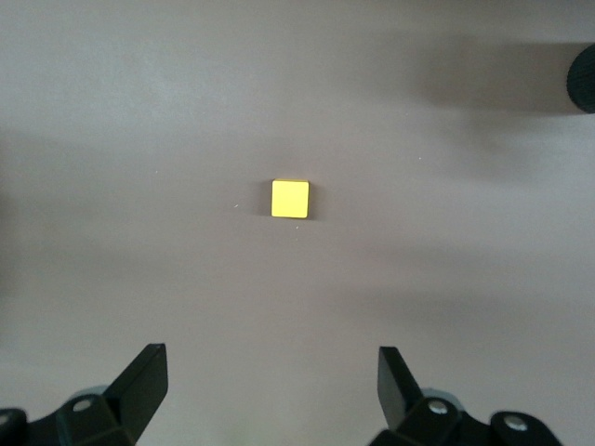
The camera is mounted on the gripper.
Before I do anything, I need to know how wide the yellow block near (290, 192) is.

Something like 4.9 centimeters.

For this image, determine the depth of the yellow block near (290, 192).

I'd say 50.3 centimeters.

